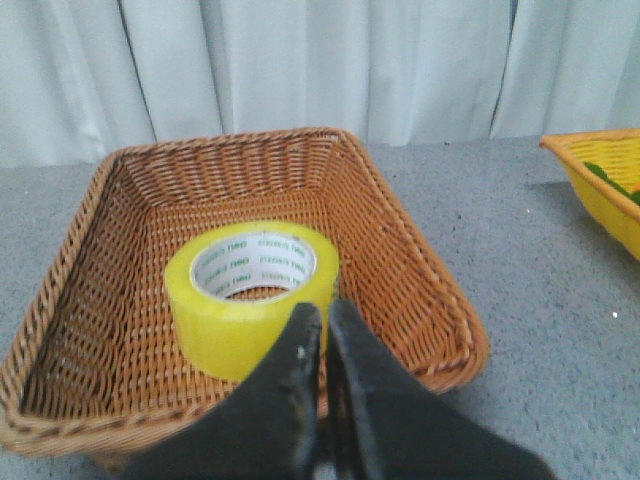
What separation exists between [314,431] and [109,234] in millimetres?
371

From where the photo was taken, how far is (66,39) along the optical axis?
1.742 feet

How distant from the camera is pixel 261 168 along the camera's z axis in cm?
50.5

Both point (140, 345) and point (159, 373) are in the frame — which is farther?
point (140, 345)

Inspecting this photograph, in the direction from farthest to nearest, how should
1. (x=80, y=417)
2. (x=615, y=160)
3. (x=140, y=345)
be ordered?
(x=615, y=160) → (x=140, y=345) → (x=80, y=417)

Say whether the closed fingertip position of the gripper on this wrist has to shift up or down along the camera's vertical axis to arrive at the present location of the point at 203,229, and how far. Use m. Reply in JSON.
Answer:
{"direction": "up", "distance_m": 0.024}

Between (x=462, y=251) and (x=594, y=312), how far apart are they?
0.111 metres

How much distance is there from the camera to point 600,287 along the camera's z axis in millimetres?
388

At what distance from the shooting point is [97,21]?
0.521 m

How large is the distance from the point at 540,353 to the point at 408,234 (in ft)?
0.386

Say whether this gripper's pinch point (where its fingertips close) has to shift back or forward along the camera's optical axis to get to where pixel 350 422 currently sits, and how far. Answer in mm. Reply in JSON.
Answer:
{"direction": "back", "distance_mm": 45}

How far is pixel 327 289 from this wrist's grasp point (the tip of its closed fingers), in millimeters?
179

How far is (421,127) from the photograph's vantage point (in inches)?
24.94

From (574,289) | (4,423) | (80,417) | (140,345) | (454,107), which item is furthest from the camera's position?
(454,107)

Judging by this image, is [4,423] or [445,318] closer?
[4,423]

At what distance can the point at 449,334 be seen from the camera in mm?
272

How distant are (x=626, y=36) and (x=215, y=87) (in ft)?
1.653

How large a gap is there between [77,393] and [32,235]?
25.9 centimetres

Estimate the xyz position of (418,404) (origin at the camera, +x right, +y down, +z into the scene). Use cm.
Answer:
(1.4, 2.6, 7.0)

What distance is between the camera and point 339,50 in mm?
582

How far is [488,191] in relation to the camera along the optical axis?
21.01 inches

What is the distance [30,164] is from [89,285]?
362 mm

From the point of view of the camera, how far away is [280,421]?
62mm

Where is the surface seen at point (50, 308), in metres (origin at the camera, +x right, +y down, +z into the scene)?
(-0.154, 0.050, 0.283)

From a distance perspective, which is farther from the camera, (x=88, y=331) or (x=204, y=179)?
(x=204, y=179)

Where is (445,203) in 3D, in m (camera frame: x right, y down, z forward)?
(0.130, -0.017, 0.512)

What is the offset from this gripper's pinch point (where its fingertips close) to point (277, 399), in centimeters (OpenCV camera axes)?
(-0.6, -0.8, -4.7)
